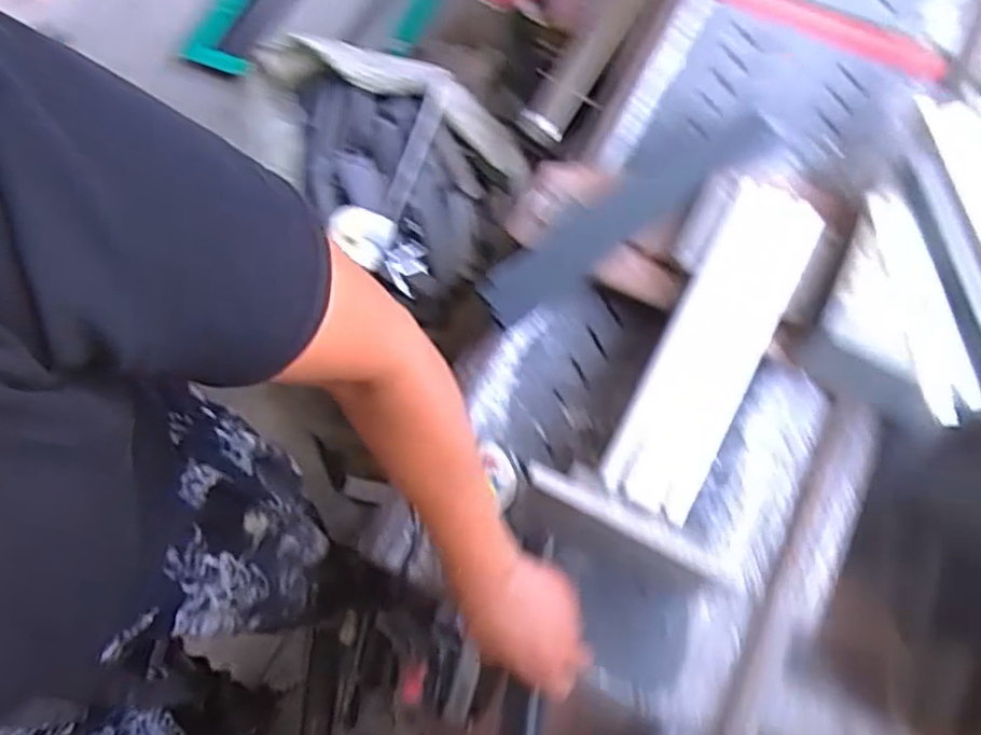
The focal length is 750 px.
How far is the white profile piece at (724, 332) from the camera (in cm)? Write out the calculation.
Endpoints: (789, 190), (635, 505)
True size ≈ 34.0 cm
Size in the image = √((789 − 635)² + (505 − 190)²) = 351 px
Distance = focal length × true size ÷ size in the image = 750 × 34.0 ÷ 351 = 72.6 cm
